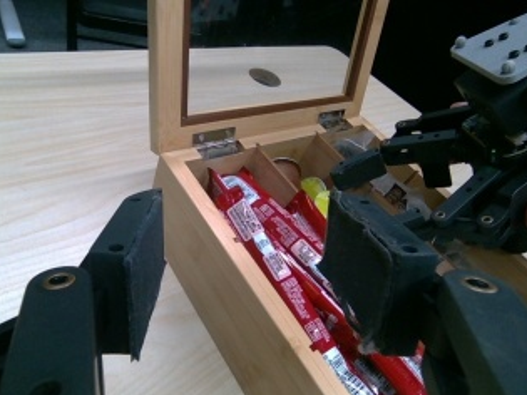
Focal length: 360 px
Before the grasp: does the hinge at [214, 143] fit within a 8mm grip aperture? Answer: no
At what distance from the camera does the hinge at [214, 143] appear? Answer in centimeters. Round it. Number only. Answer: 27
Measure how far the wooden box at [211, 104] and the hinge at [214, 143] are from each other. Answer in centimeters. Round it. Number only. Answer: 3
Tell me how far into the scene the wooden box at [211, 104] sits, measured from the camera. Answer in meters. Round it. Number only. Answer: 0.26
